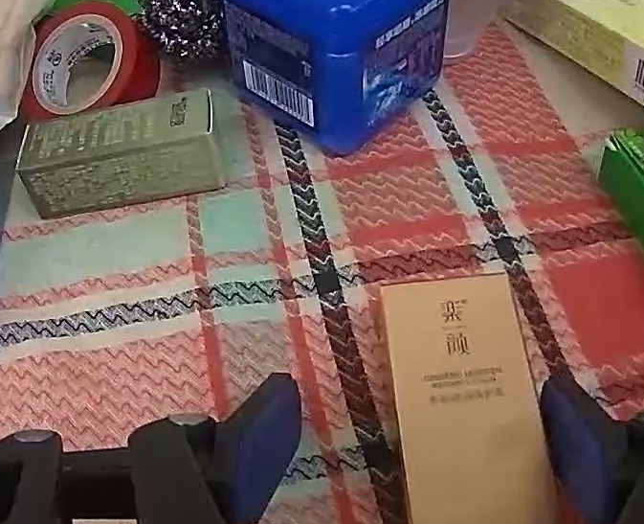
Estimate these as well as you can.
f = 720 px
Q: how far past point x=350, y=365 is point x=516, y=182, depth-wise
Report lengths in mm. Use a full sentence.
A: Subtracting the depth of point x=350, y=365 from that of point x=516, y=182 gives 36 mm.
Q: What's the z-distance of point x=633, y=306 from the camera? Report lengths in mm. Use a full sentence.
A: The estimated depth of point x=633, y=306 from the camera is 181 mm.
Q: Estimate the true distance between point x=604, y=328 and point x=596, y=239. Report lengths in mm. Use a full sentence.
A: The segment joining point x=604, y=328 and point x=596, y=239 has a length of 32 mm.
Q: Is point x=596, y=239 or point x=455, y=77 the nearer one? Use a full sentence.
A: Out of point x=596, y=239 and point x=455, y=77, closest to the camera is point x=596, y=239.
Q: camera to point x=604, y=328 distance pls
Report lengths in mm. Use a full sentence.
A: From the look of it, point x=604, y=328 is 178 mm from the camera.
